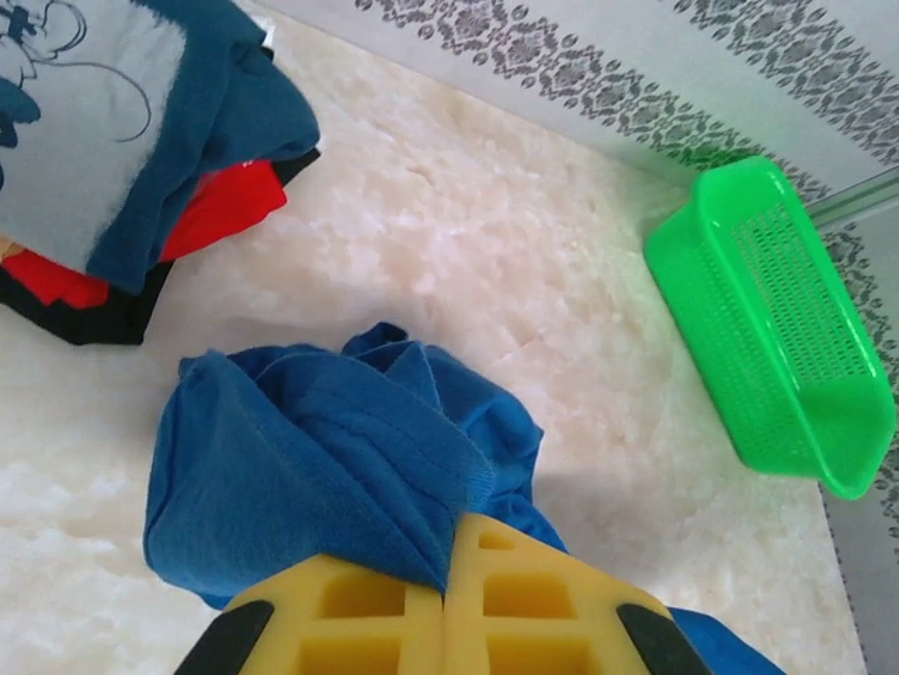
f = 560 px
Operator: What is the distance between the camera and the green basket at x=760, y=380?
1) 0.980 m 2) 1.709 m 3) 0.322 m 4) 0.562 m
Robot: 4) 0.562 m
